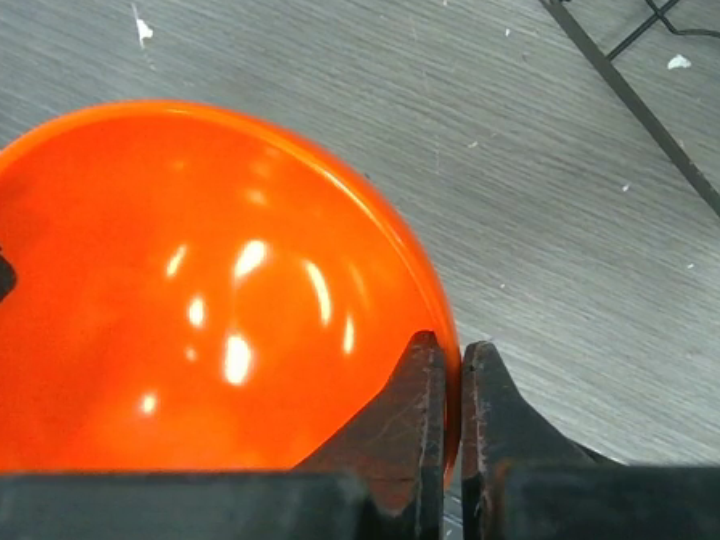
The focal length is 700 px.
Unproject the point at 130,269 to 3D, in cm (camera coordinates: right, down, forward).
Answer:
(-5.3, 0.0, 17.4)

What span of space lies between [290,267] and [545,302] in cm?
21.0

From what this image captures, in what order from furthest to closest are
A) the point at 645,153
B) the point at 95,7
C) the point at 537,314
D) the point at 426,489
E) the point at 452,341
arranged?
the point at 95,7 → the point at 537,314 → the point at 645,153 → the point at 452,341 → the point at 426,489

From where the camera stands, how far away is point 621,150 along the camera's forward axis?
0.32m

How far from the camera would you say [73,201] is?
160 mm

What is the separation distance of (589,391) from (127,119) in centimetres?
27.5

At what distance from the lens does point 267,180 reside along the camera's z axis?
0.15 metres

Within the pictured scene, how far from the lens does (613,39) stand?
1.036ft

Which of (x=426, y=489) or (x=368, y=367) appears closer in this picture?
(x=426, y=489)

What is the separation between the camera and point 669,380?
328 millimetres

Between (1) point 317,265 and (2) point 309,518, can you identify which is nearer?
(2) point 309,518

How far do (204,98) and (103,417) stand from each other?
24.8 centimetres

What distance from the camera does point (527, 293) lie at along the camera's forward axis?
0.35m

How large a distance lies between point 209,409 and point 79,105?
0.960 feet

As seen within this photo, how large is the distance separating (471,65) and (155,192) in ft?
0.73

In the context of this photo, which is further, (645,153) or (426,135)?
(426,135)

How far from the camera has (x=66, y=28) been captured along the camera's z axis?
0.41 m

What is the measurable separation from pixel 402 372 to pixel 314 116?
0.27 m

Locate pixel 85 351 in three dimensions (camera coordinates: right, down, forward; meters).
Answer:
(-0.064, 0.019, 0.178)

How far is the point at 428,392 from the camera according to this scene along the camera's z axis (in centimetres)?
10.8

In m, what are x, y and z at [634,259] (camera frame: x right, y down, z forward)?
(0.135, -0.005, 0.326)

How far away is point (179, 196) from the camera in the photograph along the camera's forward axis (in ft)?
0.53

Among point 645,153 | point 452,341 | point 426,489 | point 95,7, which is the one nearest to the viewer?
point 426,489
